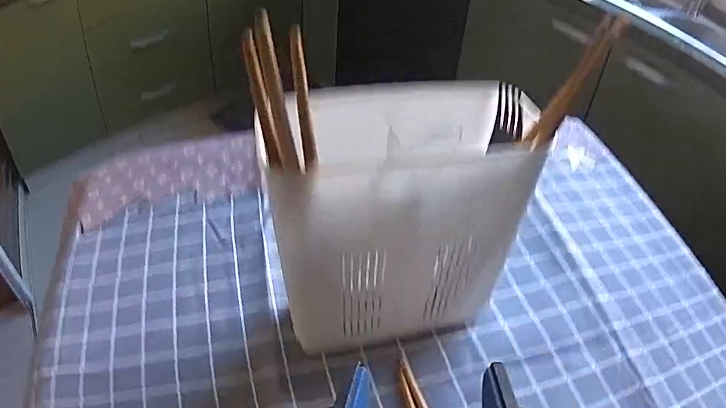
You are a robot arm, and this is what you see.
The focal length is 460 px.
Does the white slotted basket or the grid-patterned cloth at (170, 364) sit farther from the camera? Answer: The grid-patterned cloth.
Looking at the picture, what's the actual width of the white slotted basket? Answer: 13.3 centimetres.
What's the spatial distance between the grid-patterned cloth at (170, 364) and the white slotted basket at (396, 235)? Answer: 18.6 centimetres.
